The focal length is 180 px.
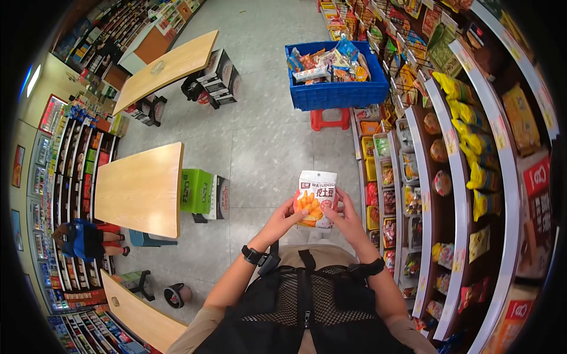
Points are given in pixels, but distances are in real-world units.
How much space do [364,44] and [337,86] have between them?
48.4 cm

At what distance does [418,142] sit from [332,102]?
628 mm

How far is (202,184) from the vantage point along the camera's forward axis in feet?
4.327

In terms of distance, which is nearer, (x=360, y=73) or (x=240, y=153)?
(x=360, y=73)

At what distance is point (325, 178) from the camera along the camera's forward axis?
1.454ft

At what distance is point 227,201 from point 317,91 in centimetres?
121.2

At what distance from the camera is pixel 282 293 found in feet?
1.103

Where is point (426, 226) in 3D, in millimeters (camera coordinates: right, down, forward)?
(523, 171, 522)

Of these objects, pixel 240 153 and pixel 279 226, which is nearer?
pixel 279 226

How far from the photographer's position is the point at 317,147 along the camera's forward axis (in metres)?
1.638

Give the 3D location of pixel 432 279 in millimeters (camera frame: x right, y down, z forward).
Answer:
(554, 375, 449)

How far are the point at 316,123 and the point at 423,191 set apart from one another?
118.0cm

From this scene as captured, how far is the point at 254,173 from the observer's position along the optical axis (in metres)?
1.713

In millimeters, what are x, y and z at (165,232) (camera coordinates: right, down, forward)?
(-768, 328, 927)

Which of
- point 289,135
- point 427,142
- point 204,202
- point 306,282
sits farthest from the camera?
point 289,135

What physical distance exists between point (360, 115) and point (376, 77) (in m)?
0.460

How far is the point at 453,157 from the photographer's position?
1.190 feet

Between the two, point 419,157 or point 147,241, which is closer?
point 419,157

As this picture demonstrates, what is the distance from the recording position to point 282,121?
5.661 feet

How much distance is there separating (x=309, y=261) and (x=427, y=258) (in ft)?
1.546

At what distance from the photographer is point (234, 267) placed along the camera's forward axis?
0.395m

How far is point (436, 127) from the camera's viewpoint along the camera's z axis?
510 millimetres

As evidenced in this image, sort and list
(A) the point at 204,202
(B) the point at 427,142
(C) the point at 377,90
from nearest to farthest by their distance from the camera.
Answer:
(B) the point at 427,142
(C) the point at 377,90
(A) the point at 204,202
